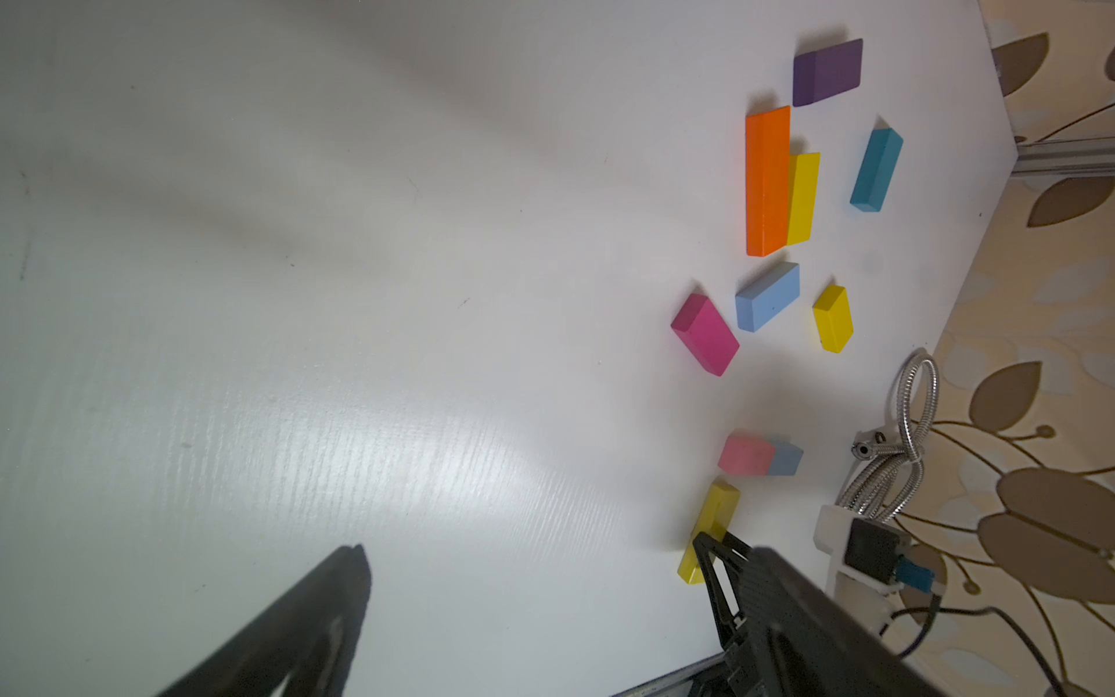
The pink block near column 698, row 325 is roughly 3.3 centimetres across.
